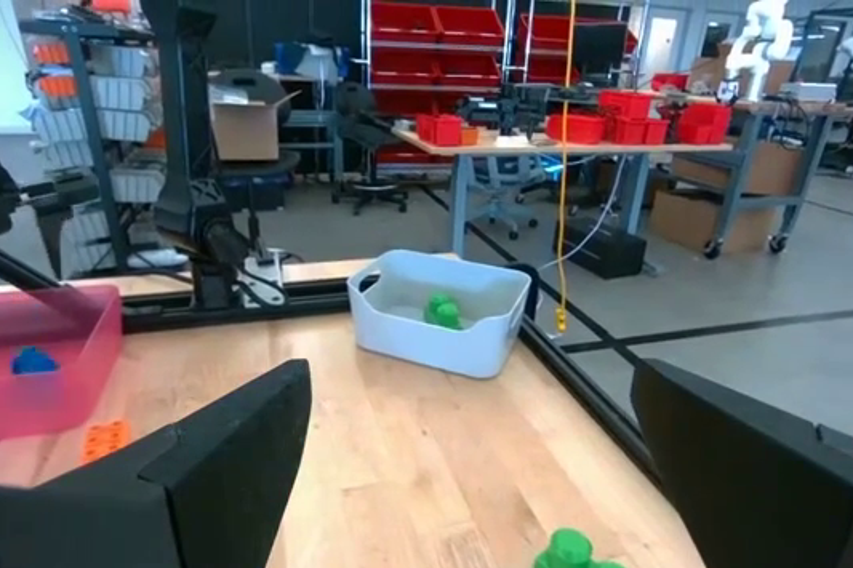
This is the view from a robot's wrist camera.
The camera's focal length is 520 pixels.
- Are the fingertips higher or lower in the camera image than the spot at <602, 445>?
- Higher.
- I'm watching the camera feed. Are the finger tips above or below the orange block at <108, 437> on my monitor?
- Above.
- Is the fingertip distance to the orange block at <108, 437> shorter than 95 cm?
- Yes.
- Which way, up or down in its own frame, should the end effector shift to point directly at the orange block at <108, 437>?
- Down.
